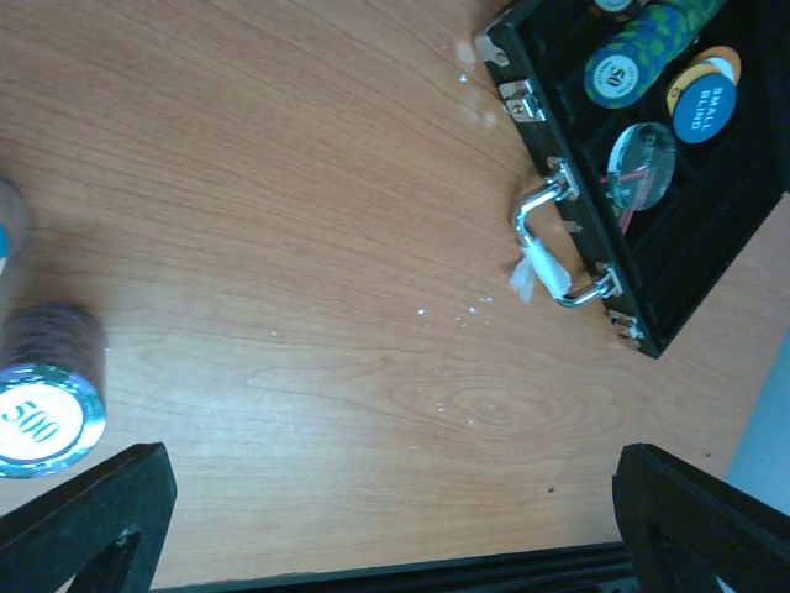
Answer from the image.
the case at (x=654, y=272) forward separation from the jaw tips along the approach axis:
29cm
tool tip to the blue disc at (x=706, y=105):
39cm
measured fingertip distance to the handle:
26cm
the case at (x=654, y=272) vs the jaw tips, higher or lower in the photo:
higher
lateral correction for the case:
right 21cm
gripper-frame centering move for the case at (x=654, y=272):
right 21cm, down 7cm
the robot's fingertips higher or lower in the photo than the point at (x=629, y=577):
higher
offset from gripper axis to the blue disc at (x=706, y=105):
right 23cm, up 5cm
